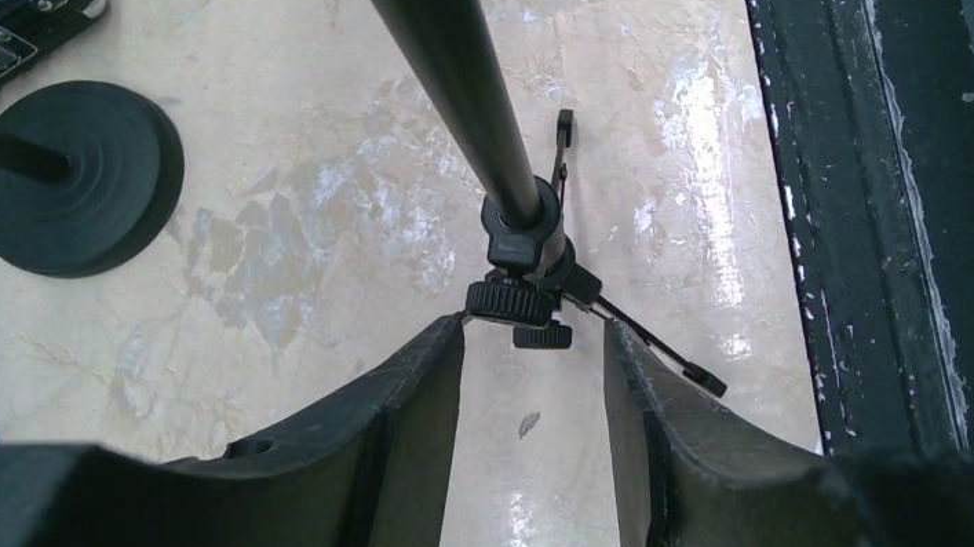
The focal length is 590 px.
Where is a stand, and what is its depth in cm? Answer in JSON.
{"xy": [79, 153], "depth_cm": 31.2}
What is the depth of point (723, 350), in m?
0.295
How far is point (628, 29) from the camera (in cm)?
33.3
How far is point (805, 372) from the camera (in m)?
0.291
